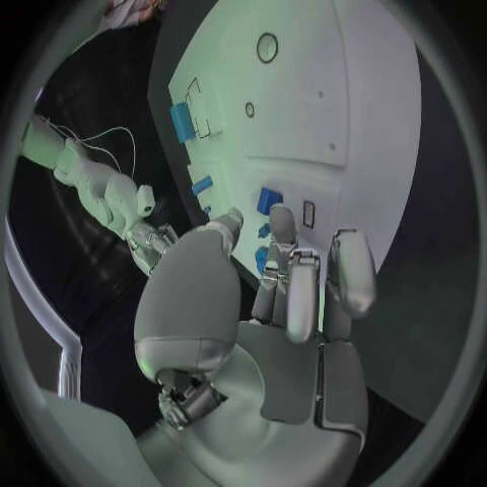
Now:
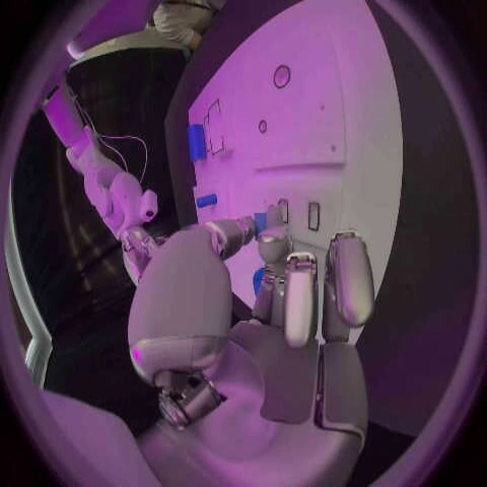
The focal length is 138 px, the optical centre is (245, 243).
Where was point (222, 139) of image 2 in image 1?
[208, 124]
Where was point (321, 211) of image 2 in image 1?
[316, 211]
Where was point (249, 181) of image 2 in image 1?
[242, 166]
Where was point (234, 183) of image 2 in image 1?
[228, 166]
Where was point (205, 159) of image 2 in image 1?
[195, 139]
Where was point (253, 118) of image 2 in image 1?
[238, 98]
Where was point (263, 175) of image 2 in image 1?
[256, 162]
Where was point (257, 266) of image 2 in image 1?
[258, 244]
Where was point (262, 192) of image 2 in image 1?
[256, 179]
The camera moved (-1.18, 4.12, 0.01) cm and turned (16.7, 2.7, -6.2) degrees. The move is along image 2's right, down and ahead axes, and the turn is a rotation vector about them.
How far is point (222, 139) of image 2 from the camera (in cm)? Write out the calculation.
Match in image 1: (208, 124)
Lens distortion: too large to triangulate
Depth by eye ≈ 18.0 cm
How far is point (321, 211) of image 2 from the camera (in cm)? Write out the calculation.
Match in image 1: (316, 211)
Lens distortion: too large to triangulate
Depth by eye ≈ 11.8 cm
